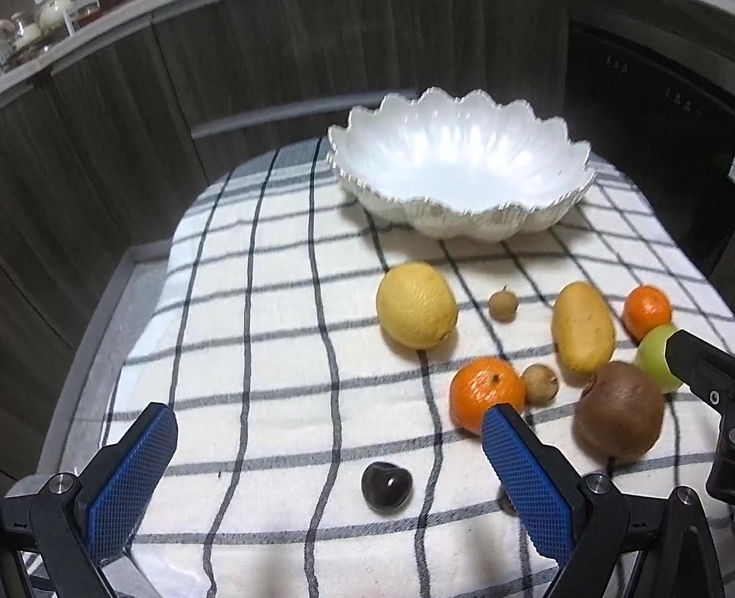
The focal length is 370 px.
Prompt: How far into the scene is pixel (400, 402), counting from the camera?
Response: 237 mm

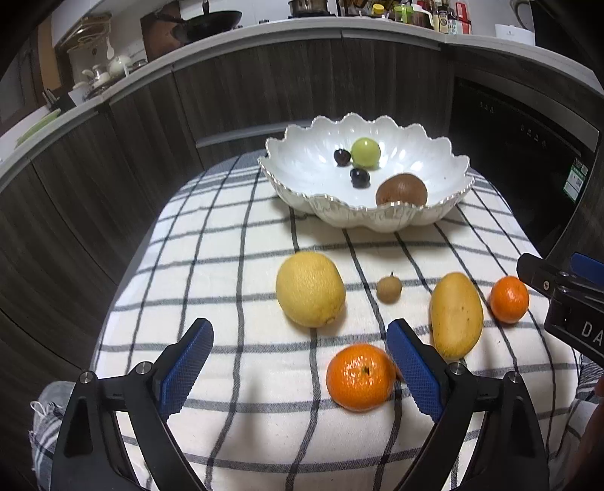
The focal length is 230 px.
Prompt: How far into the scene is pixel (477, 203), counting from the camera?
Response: 275 mm

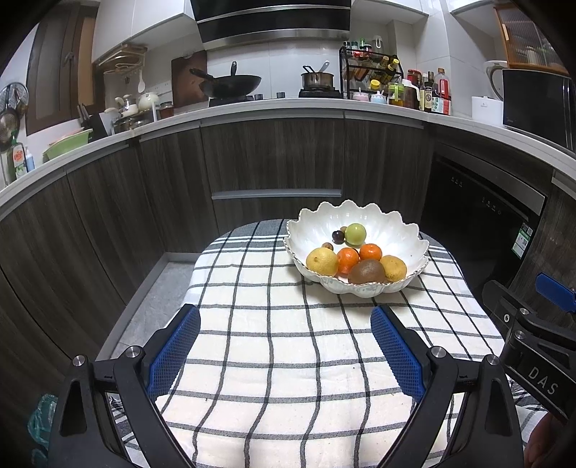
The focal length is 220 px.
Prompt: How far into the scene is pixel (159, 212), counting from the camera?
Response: 1036 mm

